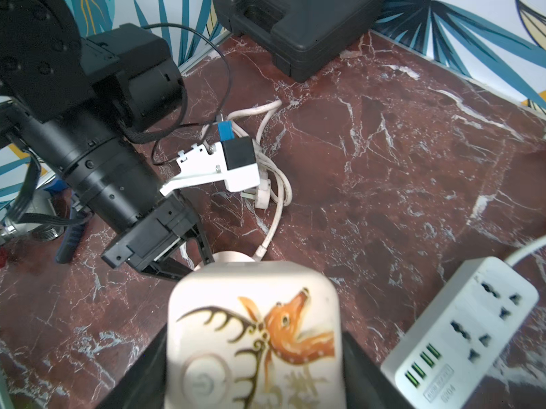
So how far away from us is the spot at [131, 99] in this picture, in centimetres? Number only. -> 17.6
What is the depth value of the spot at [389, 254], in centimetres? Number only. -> 28.7
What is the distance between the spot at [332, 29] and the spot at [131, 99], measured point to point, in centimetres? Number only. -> 29.5
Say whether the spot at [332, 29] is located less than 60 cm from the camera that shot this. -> Yep
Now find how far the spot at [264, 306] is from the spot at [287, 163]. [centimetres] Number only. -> 27.3
